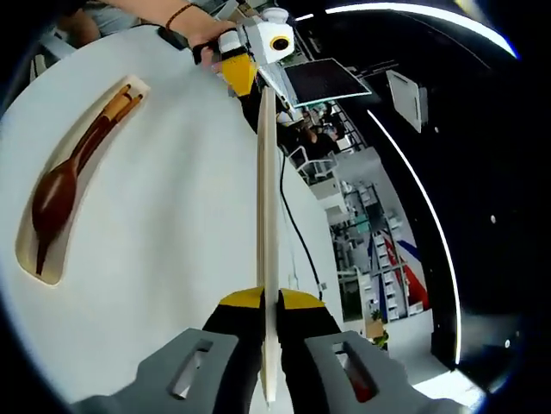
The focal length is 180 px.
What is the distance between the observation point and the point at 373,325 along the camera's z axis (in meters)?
1.89

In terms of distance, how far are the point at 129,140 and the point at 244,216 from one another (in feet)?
0.72

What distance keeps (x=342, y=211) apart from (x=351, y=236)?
0.80 m

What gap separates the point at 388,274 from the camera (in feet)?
12.03

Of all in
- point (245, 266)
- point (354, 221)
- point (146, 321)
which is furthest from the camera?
point (354, 221)

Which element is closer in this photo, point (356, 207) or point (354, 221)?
point (354, 221)

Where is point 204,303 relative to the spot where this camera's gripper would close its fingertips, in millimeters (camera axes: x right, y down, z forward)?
(-91, 57, 54)

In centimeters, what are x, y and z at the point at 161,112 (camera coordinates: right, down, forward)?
(-16.0, -13.6, 20.0)

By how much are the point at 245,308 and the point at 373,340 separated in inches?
121.77

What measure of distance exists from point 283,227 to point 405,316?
15.766 ft

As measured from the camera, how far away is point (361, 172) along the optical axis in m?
4.73

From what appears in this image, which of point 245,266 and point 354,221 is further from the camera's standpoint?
point 354,221

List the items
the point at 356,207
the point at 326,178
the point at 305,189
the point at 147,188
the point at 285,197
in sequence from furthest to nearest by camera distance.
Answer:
the point at 356,207, the point at 326,178, the point at 305,189, the point at 285,197, the point at 147,188

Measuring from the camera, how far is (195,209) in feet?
0.72

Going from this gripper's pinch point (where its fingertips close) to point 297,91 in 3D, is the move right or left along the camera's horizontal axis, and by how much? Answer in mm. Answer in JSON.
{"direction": "right", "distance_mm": 65}

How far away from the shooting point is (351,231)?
386.4 cm

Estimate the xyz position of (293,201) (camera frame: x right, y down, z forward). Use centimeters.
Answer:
(6.5, -1.9, 57.9)

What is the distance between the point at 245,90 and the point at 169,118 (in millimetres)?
147

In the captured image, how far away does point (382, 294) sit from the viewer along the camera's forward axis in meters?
3.49

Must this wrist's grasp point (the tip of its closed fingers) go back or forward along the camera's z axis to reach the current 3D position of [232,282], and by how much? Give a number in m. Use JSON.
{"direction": "forward", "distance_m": 0.109}

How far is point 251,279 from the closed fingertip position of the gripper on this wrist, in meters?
0.17

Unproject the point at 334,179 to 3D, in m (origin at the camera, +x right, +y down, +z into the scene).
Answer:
(1.131, -0.503, 3.194)

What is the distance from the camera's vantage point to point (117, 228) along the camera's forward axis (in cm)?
12.1

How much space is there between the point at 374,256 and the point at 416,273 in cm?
130.5

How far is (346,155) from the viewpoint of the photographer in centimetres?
496.9

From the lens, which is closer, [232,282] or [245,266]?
[232,282]

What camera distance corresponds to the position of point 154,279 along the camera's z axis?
0.14 meters
